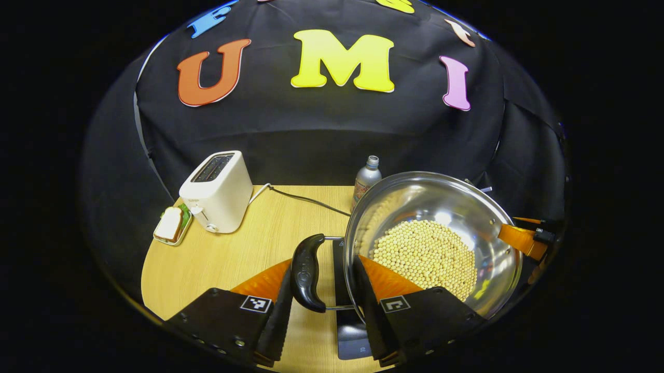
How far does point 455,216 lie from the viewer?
210 millimetres

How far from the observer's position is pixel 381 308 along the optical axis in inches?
2.43

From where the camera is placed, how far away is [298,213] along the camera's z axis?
17.76 inches

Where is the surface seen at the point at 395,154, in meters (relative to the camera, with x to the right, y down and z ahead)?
(0.257, -0.161, 0.613)

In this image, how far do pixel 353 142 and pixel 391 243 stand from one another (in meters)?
0.466

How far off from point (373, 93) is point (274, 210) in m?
0.528

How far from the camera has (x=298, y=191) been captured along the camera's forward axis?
0.522m

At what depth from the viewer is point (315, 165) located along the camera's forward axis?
2.019 feet

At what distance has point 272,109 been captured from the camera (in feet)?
1.522

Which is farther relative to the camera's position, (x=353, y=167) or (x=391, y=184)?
(x=353, y=167)

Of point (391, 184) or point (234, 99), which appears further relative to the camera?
point (234, 99)

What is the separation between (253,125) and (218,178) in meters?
0.283

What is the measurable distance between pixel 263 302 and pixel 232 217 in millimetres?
358

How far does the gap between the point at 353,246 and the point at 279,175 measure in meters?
0.553

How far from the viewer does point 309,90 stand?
0.442m

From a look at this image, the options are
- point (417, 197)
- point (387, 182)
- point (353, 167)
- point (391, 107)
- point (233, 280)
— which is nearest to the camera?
point (387, 182)

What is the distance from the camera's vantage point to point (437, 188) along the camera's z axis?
20.7cm

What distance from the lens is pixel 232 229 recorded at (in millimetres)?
362

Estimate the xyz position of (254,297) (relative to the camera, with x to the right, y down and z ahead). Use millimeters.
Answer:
(-43, 69, 67)

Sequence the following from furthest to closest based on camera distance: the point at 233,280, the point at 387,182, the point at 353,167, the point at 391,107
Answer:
the point at 353,167 → the point at 391,107 → the point at 233,280 → the point at 387,182

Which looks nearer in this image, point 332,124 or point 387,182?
point 387,182

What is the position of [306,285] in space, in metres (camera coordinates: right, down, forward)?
(-0.017, 0.076, 0.098)

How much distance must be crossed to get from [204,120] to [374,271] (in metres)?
0.688
